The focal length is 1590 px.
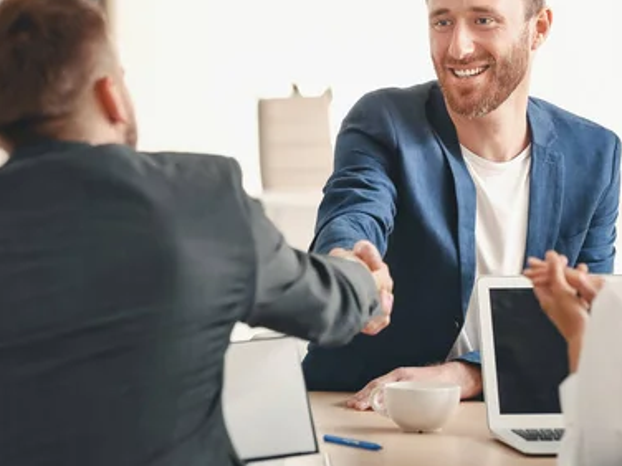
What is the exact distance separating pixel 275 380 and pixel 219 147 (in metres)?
4.60

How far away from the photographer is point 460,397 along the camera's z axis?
8.82 ft

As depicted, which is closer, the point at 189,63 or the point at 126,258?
the point at 126,258

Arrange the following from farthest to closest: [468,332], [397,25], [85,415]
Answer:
[397,25]
[468,332]
[85,415]

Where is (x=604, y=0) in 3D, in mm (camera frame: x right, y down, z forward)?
(1237, -979, 6673)

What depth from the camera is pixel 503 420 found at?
2429 mm

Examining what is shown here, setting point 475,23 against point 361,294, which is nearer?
point 361,294

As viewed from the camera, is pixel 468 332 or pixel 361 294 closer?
pixel 361 294

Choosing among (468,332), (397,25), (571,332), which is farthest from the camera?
(397,25)

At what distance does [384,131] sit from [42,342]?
1300 millimetres

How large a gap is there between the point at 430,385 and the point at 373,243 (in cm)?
35

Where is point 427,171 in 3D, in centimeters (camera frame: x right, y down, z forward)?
(21, -11, 290)

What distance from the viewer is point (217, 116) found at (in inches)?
269

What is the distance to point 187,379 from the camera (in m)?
1.77

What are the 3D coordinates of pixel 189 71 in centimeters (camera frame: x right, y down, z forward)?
(-52, -69, 683)

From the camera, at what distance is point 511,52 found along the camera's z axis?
2.98m

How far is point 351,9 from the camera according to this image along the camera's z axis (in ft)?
22.3

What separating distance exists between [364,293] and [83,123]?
49 cm

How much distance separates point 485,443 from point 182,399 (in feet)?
2.40

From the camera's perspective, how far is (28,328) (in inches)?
67.8

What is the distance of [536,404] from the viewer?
2.46m

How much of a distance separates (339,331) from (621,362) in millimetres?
399

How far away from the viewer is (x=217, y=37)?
268 inches
